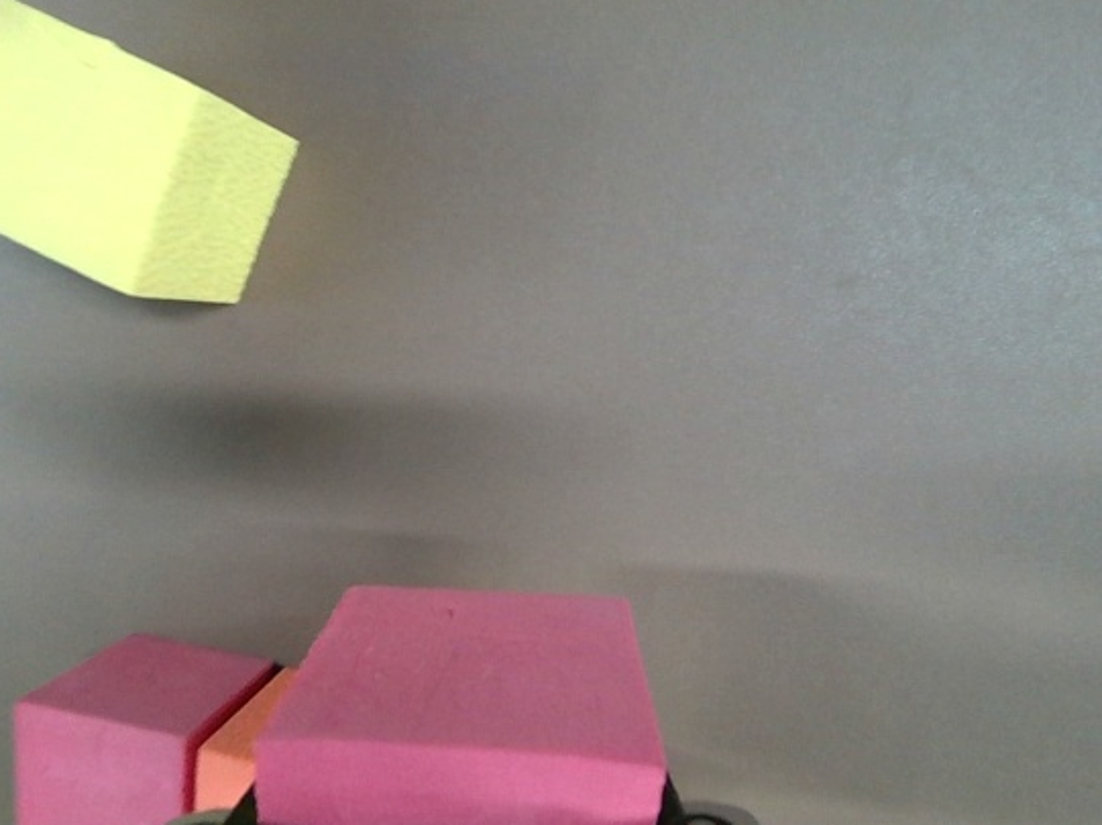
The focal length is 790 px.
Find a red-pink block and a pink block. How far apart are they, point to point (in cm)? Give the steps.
Red-pink block: pixel (113, 732), depth ~ 24.1 cm
Pink block: pixel (461, 758), depth ~ 10.7 cm
Gap across the image ~ 12.5 cm
Depth gap = 24.1 - 10.7 = 13.4 cm
Total distance = sqrt(gap across the image**2 + depth gap**2) = sqrt(12.5**2 + 13.4**2) = 18.3 cm
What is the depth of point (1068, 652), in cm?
24.9
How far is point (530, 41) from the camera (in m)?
0.24
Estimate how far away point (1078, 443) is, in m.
0.24
